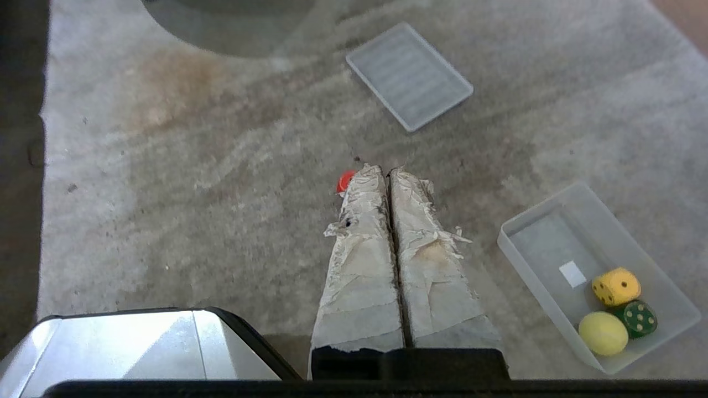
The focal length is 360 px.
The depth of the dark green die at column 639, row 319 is 56 centimetres.
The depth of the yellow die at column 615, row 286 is 58 centimetres.
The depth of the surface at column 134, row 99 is 93 centimetres.
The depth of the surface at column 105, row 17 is 106 centimetres.
